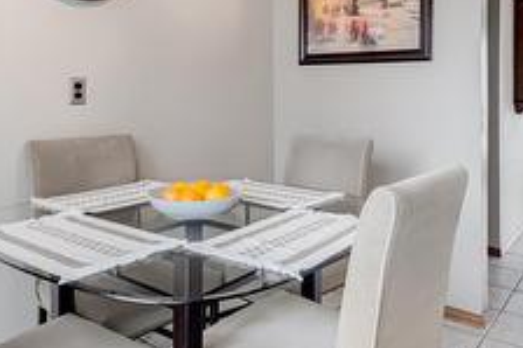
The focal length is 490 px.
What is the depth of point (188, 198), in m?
1.510
